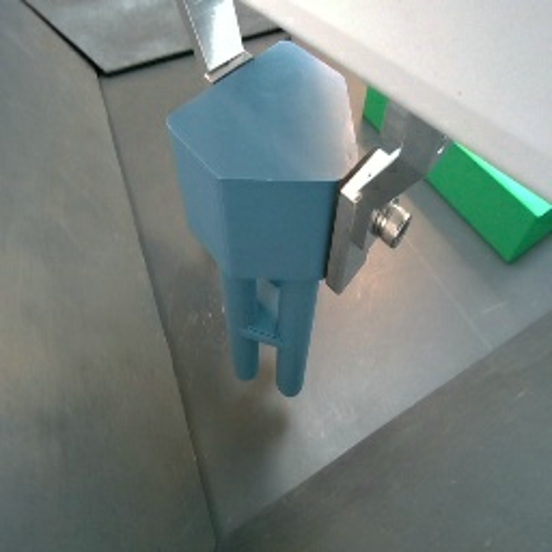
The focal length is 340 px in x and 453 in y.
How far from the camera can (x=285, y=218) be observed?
127 mm

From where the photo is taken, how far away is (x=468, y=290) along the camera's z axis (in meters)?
0.316

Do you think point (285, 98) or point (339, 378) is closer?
point (285, 98)

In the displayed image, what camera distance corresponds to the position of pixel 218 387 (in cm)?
26.8

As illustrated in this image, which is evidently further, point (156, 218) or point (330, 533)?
point (156, 218)

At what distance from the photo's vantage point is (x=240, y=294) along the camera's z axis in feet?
0.553

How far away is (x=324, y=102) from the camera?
0.140 metres

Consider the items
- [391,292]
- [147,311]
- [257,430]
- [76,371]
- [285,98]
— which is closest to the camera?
[285,98]

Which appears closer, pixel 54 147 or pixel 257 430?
pixel 257 430

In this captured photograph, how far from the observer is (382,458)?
0.217m

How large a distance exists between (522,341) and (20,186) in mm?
411

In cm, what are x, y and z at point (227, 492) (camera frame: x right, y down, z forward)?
(-2.9, 11.3, 23.2)

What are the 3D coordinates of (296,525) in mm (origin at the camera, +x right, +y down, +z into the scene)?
(16, 110, 197)

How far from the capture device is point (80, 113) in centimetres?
38.9

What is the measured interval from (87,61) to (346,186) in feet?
1.715

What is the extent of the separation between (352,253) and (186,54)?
50.6 centimetres

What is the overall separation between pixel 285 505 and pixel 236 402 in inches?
2.78

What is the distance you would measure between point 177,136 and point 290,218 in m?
0.049

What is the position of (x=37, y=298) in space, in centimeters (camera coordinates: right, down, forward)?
(-15.0, 1.1, 21.5)

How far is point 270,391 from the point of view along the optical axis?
0.876 feet

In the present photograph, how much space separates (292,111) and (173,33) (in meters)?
0.474

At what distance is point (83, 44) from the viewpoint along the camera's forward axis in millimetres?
482

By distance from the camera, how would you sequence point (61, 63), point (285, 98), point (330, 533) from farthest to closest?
point (61, 63) > point (330, 533) > point (285, 98)
